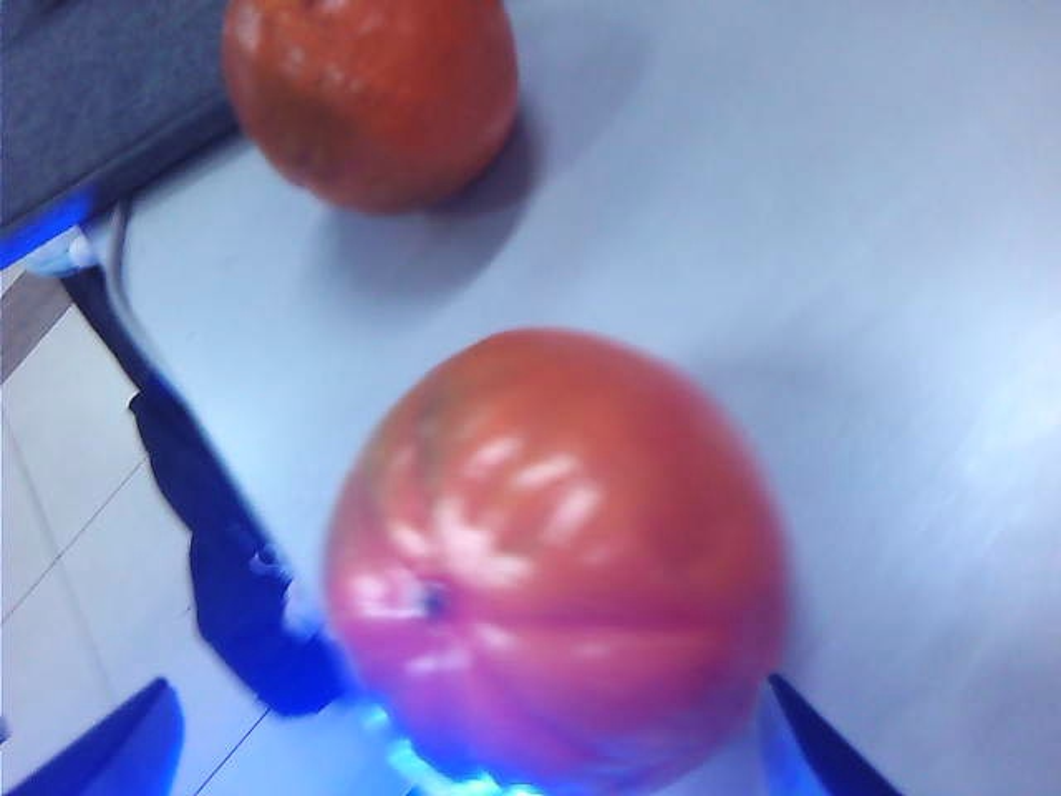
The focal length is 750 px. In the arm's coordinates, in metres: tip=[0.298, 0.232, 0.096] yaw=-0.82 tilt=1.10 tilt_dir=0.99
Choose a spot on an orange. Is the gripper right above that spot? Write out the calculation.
Orange: at (556, 556)
Spot straight below the gripper: (496, 696)
Error right in the picture ≈ 0.010 m
Error up in the picture ≈ 0.017 m
Picture right, in the arm's axes = (cos(yaw), sin(yaw)) = (cos(-0.82), sin(-0.82)) = (0.682, -0.731)
Picture up, in the arm's axes = (-sin(yaw), cos(yaw)) = (0.731, 0.682)
Move = error right × picture right + error up × picture up = 0.010 × (0.682, -0.731) + 0.017 × (0.731, 0.682) = (0.019, 0.004) m
Target = tip + move = (0.298, 0.232) + (0.019, 0.004) = (0.317, 0.236) m
Length of the move = √(0.019² + 0.004²) = 0.019 m
Lined up (within 0.02 m)? 0.019 < 0.02, so yes
